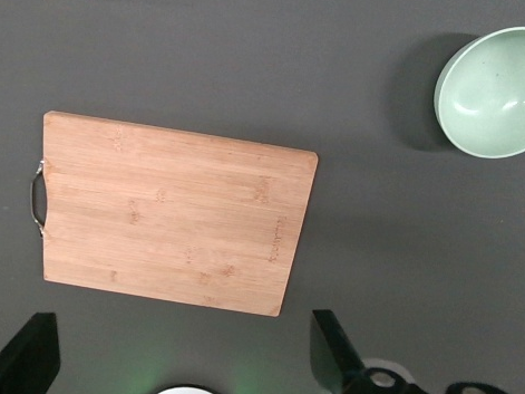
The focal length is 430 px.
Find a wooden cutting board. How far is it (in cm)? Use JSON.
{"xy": [161, 214], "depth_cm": 54.9}
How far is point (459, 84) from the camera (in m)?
0.479
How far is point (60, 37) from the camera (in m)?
0.490
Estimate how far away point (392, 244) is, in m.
0.561
